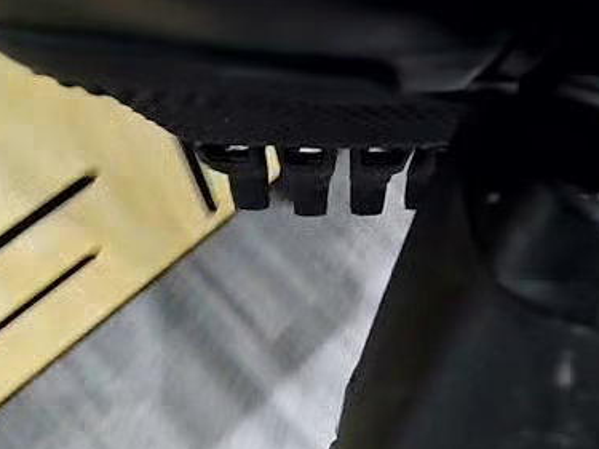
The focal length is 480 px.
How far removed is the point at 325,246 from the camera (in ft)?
2.29

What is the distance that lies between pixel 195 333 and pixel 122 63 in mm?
616

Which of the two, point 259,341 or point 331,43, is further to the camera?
point 259,341

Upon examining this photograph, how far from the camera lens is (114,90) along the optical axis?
7.0cm

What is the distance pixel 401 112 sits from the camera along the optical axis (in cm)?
6.9

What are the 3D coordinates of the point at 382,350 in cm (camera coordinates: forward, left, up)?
(6.8, -1.2, -1.8)

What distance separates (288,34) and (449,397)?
1.84 inches

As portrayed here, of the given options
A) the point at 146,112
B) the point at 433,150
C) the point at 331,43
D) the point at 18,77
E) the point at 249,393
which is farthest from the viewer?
the point at 249,393

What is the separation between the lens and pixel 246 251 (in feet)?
2.29

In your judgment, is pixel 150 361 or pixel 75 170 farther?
pixel 150 361

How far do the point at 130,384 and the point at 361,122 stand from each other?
624 millimetres

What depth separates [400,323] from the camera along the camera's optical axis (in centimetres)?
6.4

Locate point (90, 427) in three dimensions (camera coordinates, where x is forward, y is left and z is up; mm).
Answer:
(592, 253, -248)

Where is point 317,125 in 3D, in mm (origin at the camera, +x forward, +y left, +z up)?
(78, -3, 15)

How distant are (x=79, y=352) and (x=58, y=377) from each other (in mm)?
38

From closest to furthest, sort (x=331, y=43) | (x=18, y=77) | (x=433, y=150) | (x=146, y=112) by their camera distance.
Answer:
(x=331, y=43), (x=146, y=112), (x=433, y=150), (x=18, y=77)

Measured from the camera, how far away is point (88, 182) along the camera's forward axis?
0.40 metres

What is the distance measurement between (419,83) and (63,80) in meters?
0.05

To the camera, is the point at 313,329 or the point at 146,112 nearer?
the point at 146,112

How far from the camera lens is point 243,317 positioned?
0.65m

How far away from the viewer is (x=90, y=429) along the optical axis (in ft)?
1.94

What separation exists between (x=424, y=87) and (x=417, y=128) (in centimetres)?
1.5

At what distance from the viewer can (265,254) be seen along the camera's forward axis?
2.280 ft
